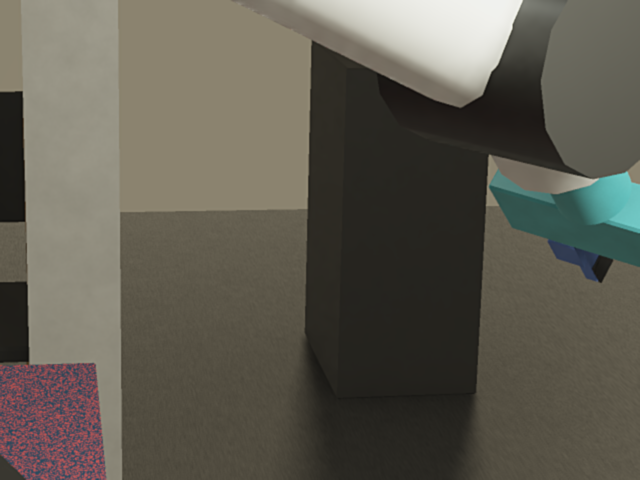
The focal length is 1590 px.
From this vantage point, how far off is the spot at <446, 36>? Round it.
About 0.8 m
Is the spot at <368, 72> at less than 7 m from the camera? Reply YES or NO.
YES
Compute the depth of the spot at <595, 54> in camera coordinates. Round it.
About 0.8 m
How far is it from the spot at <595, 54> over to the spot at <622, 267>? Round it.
About 4.5 m
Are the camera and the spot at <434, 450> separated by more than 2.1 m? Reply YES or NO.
YES
